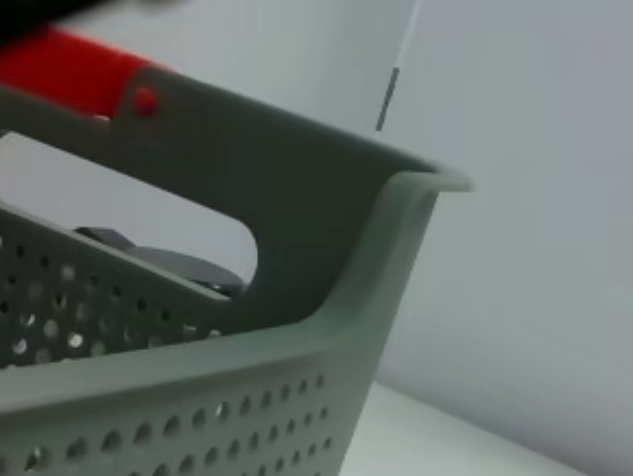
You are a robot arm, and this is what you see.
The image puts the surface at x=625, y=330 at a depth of 821 millimetres.
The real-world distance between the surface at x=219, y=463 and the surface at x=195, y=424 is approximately 18 millimetres.
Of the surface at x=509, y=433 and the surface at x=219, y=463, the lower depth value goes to the surface at x=219, y=463.
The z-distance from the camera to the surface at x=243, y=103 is 410 millimetres.
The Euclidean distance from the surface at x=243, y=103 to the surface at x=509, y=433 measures 496 millimetres.
